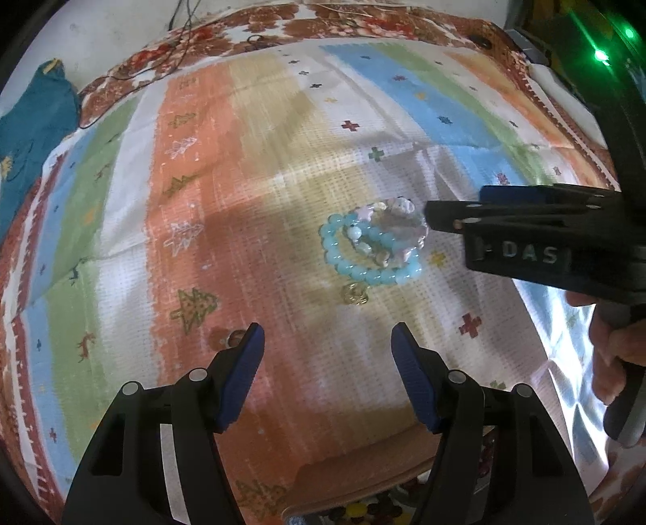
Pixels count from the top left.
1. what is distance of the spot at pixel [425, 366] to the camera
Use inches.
The spot at pixel [425, 366] is at a depth of 3.2 in.
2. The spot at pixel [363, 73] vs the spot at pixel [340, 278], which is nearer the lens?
The nearer to the camera, of the spot at pixel [363, 73] and the spot at pixel [340, 278], is the spot at pixel [340, 278].
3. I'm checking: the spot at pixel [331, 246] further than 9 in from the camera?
Nope.
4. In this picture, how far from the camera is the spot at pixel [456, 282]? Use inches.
Along the camera's viewing axis, the spot at pixel [456, 282] is 6.9 in out.
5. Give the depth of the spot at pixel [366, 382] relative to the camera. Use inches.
From where the picture was taken, the spot at pixel [366, 382] is about 5.9 in away.
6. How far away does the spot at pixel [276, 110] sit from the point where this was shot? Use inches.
Seen from the camera, the spot at pixel [276, 110] lies at a depth of 9.9 in.
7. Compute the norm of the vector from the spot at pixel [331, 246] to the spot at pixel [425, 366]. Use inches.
The segment joining the spot at pixel [331, 246] and the spot at pixel [425, 366] has a length of 4.8 in.
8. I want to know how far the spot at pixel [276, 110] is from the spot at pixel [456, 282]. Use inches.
The actual distance between the spot at pixel [276, 110] and the spot at pixel [456, 282] is close to 10.6 in.
